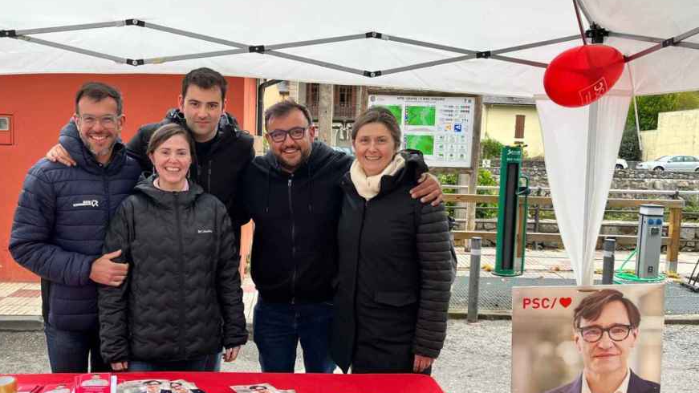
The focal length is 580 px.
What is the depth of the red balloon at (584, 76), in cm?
279.9
